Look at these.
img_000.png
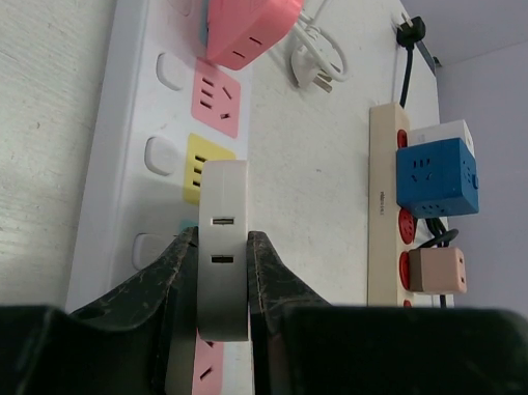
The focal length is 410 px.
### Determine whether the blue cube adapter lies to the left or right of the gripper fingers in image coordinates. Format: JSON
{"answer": "right"}

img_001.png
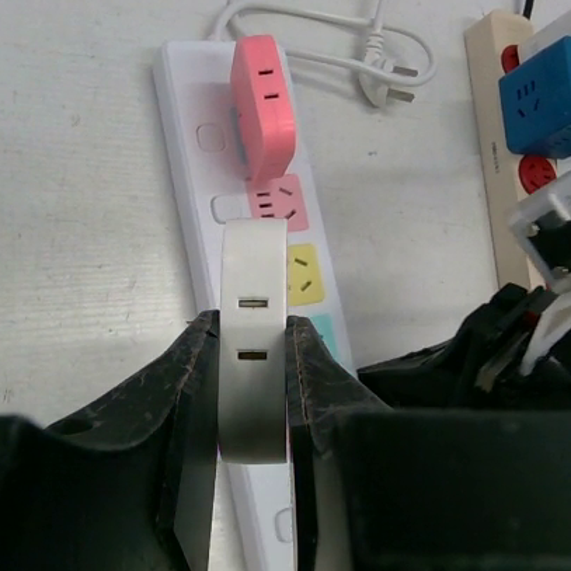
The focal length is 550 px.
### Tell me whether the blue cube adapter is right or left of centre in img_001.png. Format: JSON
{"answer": "right"}

